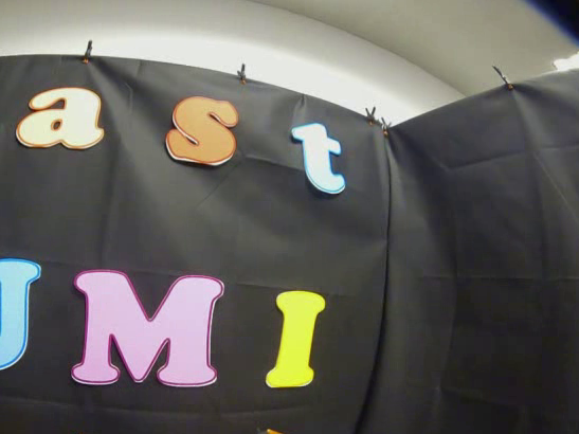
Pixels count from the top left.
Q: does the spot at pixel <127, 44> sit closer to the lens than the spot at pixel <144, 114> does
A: No.
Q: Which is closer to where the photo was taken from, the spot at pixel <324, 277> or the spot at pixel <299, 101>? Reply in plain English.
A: The spot at pixel <324, 277> is closer to the camera.
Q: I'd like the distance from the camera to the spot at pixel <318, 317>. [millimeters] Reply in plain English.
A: 969 mm.
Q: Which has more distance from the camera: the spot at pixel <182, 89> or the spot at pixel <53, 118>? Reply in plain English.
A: My answer is the spot at pixel <182, 89>.
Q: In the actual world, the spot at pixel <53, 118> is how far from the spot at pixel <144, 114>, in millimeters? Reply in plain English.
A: Close to 269 mm.
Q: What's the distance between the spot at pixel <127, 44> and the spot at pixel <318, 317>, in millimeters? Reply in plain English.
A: About 1282 mm apart.
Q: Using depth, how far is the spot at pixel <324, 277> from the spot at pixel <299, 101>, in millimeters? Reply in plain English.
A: About 755 mm apart.
